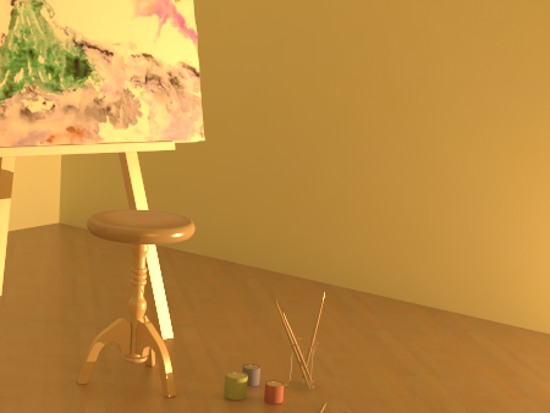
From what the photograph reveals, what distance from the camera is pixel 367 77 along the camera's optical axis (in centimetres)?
487

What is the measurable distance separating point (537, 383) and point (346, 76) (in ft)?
5.58

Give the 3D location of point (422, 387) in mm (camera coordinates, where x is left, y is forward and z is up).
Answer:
(-501, 3750, -620)

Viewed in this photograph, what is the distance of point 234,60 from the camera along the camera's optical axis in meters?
5.26

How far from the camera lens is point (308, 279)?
16.9 ft

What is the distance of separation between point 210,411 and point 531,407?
3.53 ft

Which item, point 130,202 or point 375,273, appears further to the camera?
point 375,273

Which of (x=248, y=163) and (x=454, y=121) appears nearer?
(x=454, y=121)

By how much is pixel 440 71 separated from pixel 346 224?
83 cm

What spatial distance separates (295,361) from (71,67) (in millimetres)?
1274

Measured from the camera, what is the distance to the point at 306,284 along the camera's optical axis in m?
5.07

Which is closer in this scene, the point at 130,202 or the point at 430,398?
the point at 430,398

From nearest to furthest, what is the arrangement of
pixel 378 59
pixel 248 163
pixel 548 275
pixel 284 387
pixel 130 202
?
1. pixel 284 387
2. pixel 130 202
3. pixel 548 275
4. pixel 378 59
5. pixel 248 163

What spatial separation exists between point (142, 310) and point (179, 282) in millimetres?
1386

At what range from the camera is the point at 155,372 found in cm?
370

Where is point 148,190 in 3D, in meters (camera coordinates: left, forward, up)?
(0.66, 5.66, 0.09)

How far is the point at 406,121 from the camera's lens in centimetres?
479

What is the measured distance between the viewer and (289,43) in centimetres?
508

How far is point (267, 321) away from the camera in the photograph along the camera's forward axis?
14.4ft

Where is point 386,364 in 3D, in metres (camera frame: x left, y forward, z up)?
(-0.40, 3.97, -0.57)

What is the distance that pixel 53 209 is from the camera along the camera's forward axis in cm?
600

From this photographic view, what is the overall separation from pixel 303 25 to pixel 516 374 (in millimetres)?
1931

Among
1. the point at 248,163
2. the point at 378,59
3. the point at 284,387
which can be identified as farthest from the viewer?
the point at 248,163
